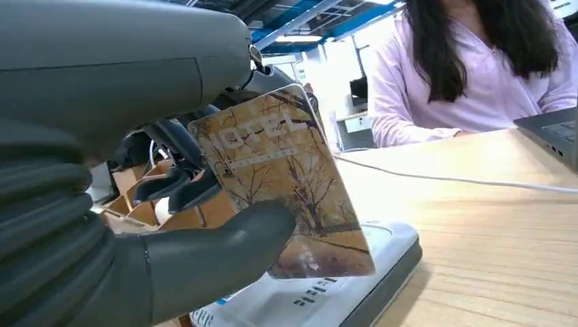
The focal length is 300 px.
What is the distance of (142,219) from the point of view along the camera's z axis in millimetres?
259

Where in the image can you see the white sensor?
[328,300]

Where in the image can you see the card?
(286, 184)

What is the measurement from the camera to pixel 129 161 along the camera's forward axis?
1037 millimetres
